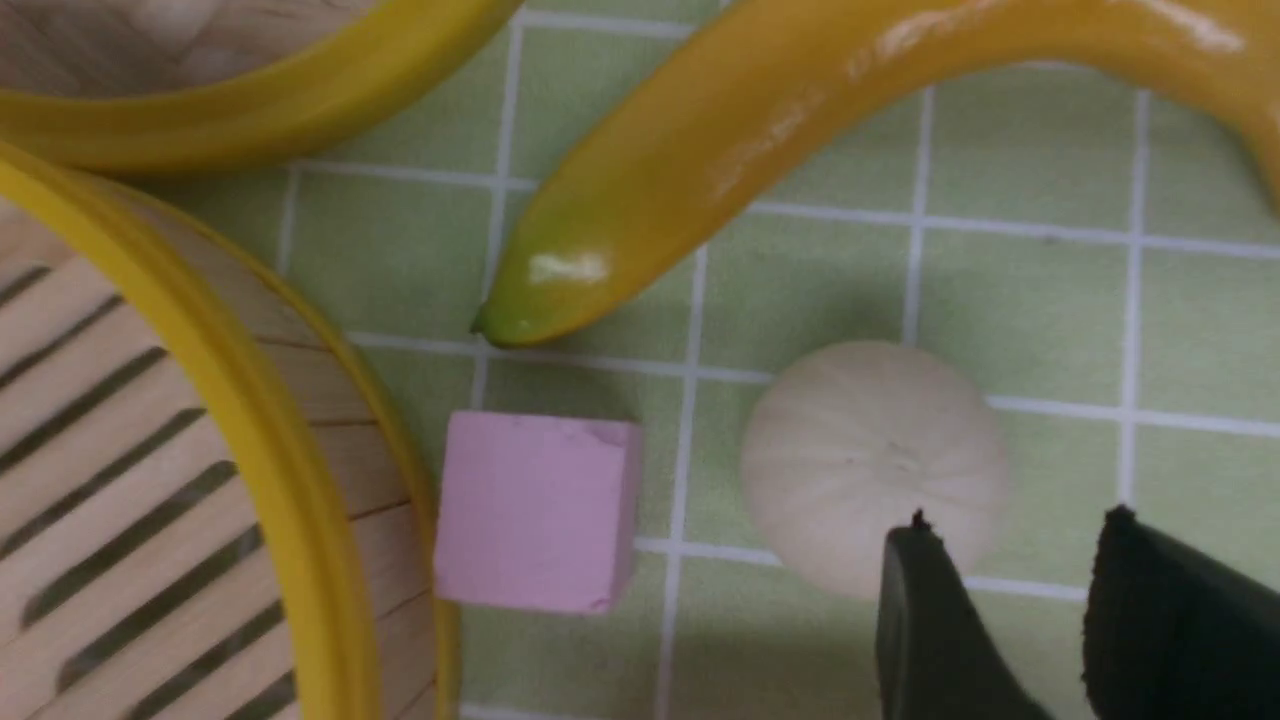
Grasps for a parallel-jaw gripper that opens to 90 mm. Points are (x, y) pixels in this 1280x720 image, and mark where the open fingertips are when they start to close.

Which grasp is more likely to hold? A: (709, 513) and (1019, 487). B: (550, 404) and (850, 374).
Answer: A

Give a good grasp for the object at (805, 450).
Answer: [[854, 634], [863, 297]]

